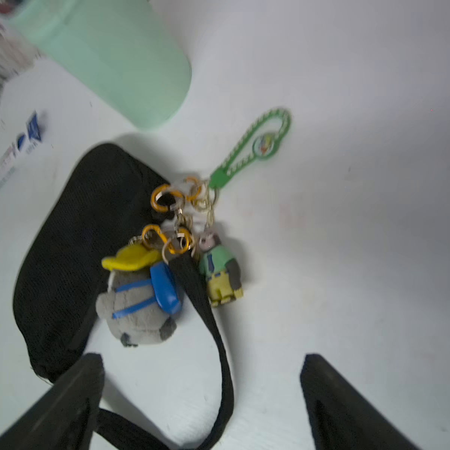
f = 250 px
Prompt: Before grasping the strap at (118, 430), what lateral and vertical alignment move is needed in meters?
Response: left 0.07 m / down 0.17 m

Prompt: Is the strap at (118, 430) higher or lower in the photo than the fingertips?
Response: lower

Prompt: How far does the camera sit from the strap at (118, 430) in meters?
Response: about 0.23 m

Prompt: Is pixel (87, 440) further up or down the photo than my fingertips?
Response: down

